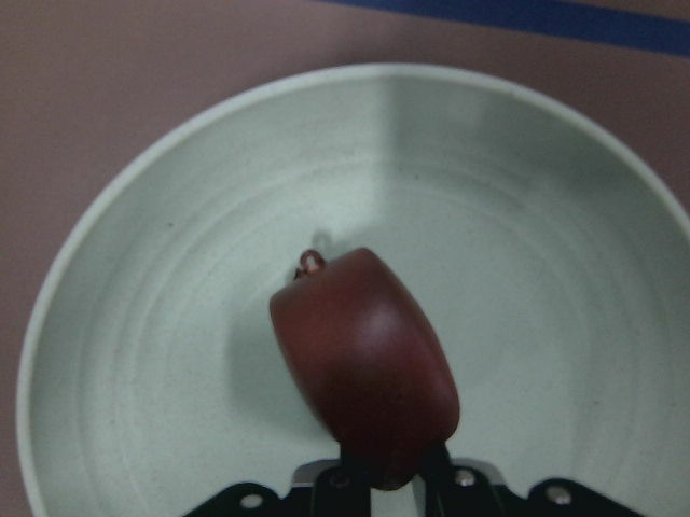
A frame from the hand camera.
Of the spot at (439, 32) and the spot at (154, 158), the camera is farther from the spot at (439, 32).
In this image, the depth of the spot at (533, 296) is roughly 15.6 centimeters.
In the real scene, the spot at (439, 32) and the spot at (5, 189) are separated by 13.4 centimeters, point to point.
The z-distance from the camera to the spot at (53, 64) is 13.9 centimeters.
